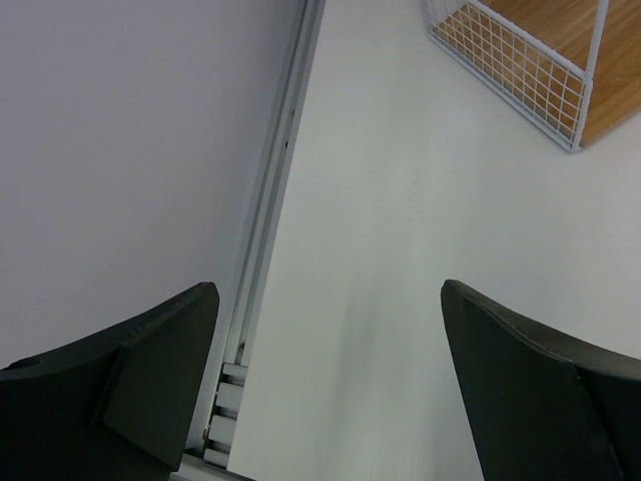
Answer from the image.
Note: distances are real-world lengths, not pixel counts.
line length the spot at pixel (258, 243) to the spot at pixel (397, 138) - 179 mm
distance camera to the spot at pixel (285, 222) - 395 mm
estimated 3D distance, the spot at pixel (28, 465) to the spot at pixel (285, 222) - 337 mm
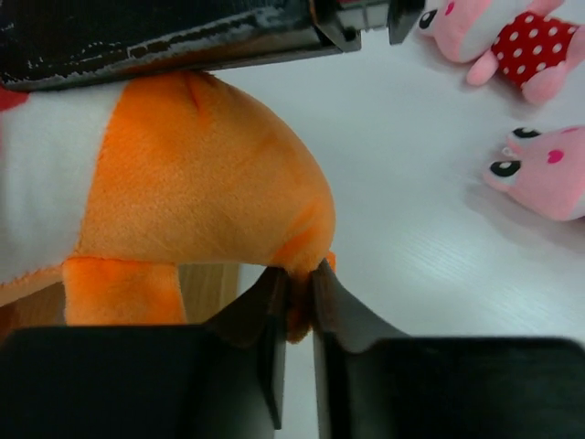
line length the spot at pixel (533, 216) to the spot at pixel (92, 292) - 438 mm
distance camera to the spot at pixel (533, 216) - 395 mm
estimated 3D distance, the spot at pixel (173, 231) to the spot at pixel (540, 285) - 400 mm
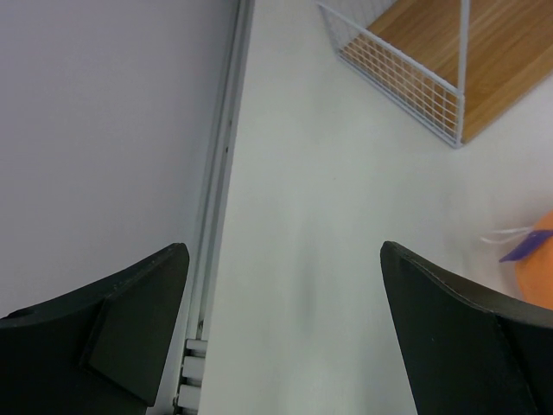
line length the spot at pixel (444, 284) to the spot at pixel (338, 357) - 240 mm
distance camera to the spot at pixel (338, 357) - 304 mm
estimated 3D distance, the spot at pixel (513, 193) to the spot at pixel (463, 267) - 78 mm
